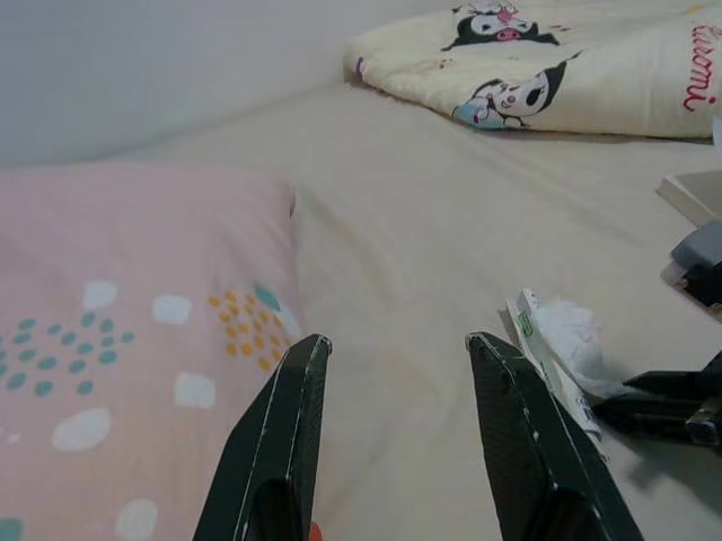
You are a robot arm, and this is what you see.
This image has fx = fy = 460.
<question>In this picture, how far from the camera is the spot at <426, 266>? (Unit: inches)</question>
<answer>approx. 17.7 inches</answer>
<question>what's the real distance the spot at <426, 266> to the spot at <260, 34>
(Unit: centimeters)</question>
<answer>approx. 61.8 centimeters</answer>
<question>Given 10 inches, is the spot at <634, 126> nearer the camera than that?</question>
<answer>no</answer>
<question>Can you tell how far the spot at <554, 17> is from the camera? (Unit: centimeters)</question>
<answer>approx. 91.4 centimeters</answer>
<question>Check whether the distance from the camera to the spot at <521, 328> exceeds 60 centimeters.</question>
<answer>no</answer>
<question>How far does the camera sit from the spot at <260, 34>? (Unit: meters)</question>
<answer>approx. 0.823 meters</answer>
